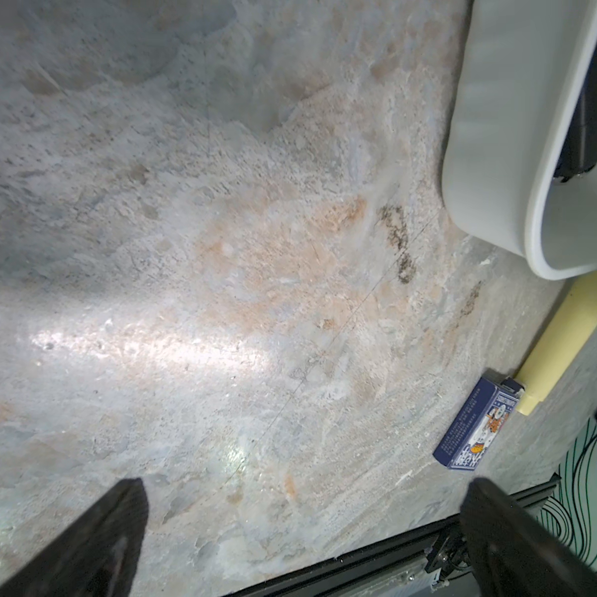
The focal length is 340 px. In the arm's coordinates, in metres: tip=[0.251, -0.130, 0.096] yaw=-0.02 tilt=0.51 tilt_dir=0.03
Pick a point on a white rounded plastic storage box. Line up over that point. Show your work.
White rounded plastic storage box: pixel (574, 225)
Spot straight below the gripper: (214, 340)
Gap right in the image ≈ 0.237 m
Gap up in the image ≈ 0.034 m
Image right, in the arm's axes = (cos(yaw), sin(yaw)) = (cos(-0.02), sin(-0.02)) = (1.000, -0.020)
Image up, in the arm's axes = (-sin(yaw), cos(yaw)) = (0.020, 1.000)
Move = gap right × image right + gap up × image up = 0.237 × (1.000, -0.020) + 0.034 × (0.020, 1.000) = (0.238, 0.029) m
Goal = tip + move = (0.251, -0.130) + (0.238, 0.029) = (0.489, -0.101) m
Distance to move = √(0.238² + 0.029²) = 0.240 m
Lined up before moving (within 0.02 m)? 0.240 ≥ 0.02, so no
